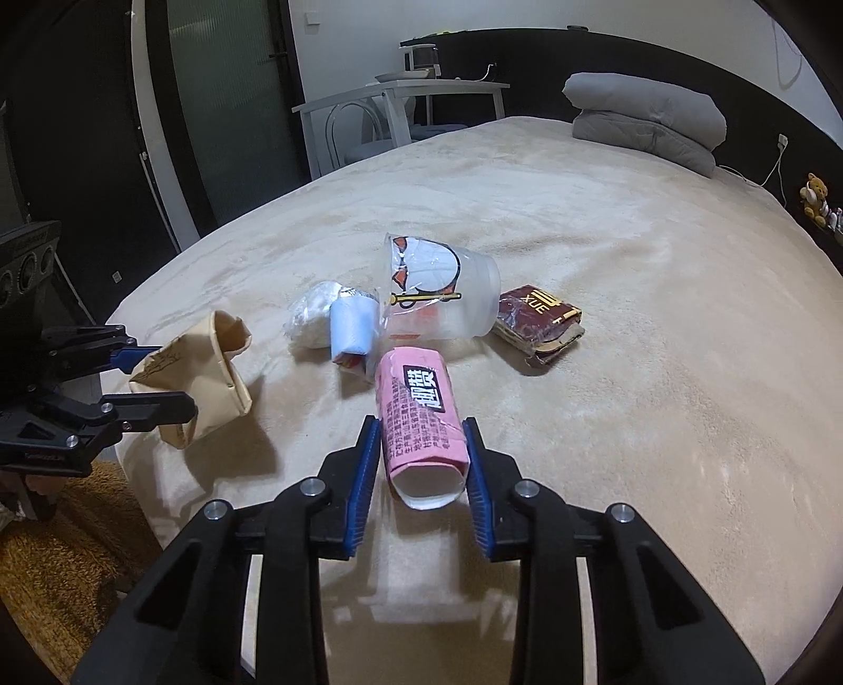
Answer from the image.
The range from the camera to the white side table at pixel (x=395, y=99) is 33.6 inches.
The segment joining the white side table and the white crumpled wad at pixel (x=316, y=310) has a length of 41.2 inches.
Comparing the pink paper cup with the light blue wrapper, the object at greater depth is the light blue wrapper.
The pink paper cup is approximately 1.1 inches in width.
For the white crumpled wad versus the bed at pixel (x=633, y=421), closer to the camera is the bed.
